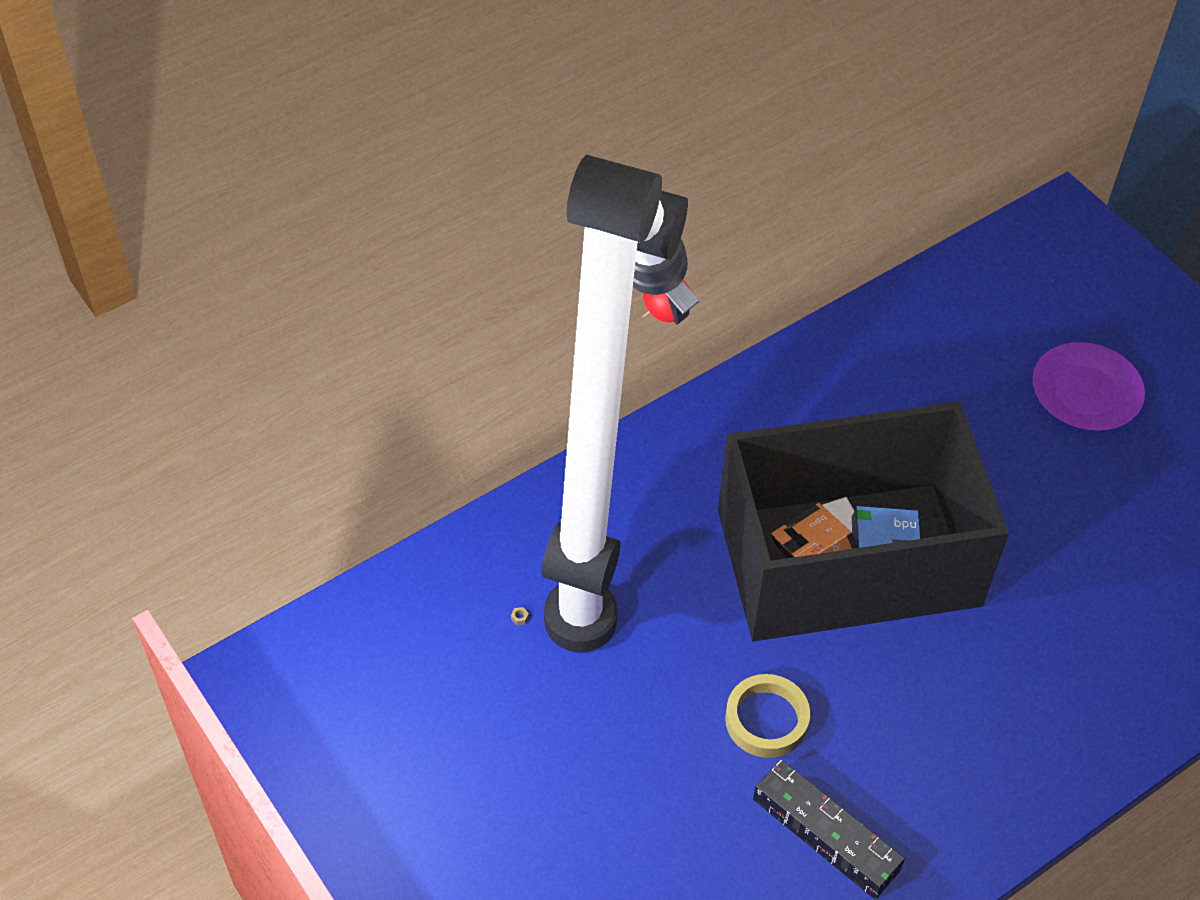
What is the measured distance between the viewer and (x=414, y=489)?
10.626 ft

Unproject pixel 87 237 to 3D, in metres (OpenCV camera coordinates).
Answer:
(-0.920, -0.381, 3.298)

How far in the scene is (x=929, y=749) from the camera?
2209mm

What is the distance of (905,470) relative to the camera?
7.841 feet

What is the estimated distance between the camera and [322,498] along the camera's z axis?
3.225 metres

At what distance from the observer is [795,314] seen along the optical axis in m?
3.485

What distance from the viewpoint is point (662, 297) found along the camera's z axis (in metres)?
2.189

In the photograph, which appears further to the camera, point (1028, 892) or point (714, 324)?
point (714, 324)

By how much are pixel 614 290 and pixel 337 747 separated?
70.5 centimetres

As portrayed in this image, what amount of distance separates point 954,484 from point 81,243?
1.733 m

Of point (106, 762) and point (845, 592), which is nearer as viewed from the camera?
point (845, 592)

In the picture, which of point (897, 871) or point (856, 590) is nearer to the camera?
point (897, 871)

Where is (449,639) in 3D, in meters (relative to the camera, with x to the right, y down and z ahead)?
(-0.187, 0.236, 2.288)

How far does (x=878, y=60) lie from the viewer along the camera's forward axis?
12.787ft

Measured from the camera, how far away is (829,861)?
2120 mm

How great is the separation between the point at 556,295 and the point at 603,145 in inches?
16.18

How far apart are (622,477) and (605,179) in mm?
729
